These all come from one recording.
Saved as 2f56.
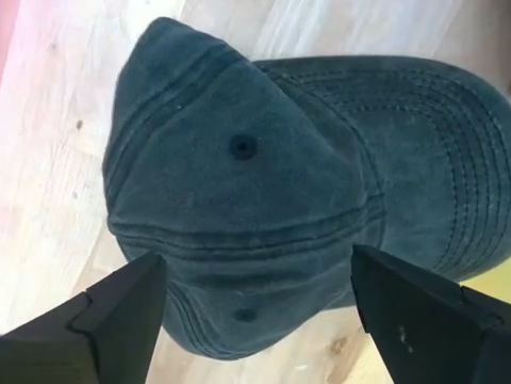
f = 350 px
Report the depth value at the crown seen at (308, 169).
Maybe 12.9 cm.

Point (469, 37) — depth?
The depth is 20.1 cm.

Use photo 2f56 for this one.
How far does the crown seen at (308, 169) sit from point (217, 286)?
Roughly 5.5 cm in a straight line.

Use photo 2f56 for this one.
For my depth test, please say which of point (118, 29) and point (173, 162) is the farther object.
Point (118, 29) is the more distant one.

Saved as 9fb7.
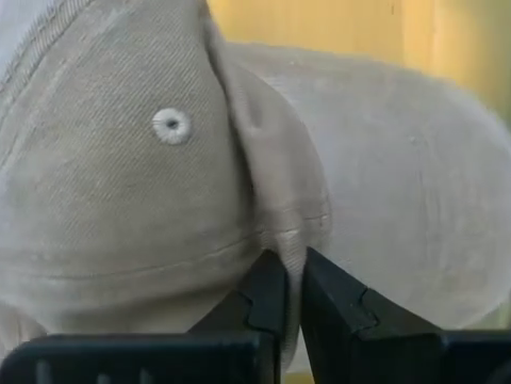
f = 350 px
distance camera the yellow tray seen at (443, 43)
I'd say 17.4 cm.

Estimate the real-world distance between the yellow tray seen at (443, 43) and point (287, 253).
14.7 cm

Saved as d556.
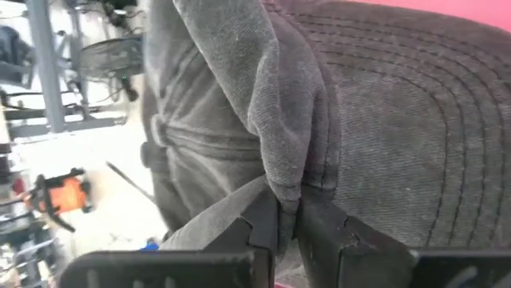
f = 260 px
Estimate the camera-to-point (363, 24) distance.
11.0 cm or so.

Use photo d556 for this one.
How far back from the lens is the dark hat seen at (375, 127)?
The depth is 9.9 cm.

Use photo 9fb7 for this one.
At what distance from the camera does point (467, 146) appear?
About 13.7 cm from the camera.

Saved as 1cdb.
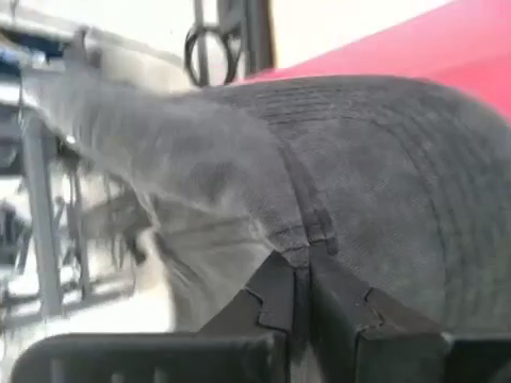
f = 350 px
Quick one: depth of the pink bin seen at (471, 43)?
It's roughly 18.9 cm from the lens.

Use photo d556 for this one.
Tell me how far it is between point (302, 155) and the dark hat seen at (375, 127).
Roughly 3.3 cm.

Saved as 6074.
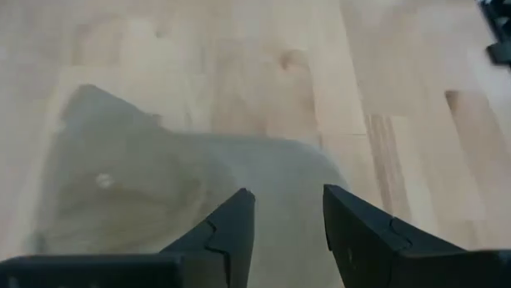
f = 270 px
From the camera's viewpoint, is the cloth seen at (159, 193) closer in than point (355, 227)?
Nope.

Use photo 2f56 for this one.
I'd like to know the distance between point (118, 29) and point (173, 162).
12.1 cm

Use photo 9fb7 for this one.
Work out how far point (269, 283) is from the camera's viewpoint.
Estimated at 7.8 cm.

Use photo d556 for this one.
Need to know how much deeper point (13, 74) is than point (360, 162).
Approximately 211.1 cm.

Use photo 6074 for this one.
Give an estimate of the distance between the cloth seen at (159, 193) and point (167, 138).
They're about 4.9 cm apart.

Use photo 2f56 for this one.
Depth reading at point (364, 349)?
24.8 cm.

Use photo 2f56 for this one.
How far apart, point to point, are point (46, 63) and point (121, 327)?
The distance is about 19.6 cm.

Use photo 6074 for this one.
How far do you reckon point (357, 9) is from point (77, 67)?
The distance is about 31.1 cm.

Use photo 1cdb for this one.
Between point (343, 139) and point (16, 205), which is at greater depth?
Point (16, 205).

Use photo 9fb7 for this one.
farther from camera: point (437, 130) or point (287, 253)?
I think point (437, 130).

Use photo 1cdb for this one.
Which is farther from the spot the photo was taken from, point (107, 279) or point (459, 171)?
It would be point (107, 279).

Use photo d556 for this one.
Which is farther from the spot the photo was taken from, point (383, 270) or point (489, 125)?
I'd go with point (489, 125).

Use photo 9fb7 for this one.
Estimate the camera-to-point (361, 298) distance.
Somewhere near 6.9 cm.

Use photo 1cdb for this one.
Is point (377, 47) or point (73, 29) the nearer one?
Going with point (377, 47).

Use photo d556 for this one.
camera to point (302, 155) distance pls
It's 8.9 cm away.

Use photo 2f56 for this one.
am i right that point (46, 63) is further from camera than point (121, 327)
Yep.

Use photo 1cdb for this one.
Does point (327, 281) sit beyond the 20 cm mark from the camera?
Nope.

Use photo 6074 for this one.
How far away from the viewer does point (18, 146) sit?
Around 22.1 cm.

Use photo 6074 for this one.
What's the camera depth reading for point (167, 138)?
Close to 23.4 cm.

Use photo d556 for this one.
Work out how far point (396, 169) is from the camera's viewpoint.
Point (396, 169) sits about 9.8 cm away.

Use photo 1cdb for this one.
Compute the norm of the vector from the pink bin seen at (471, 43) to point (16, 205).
approx 295.9 cm

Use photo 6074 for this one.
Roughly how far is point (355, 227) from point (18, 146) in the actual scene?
Approximately 26.5 cm.

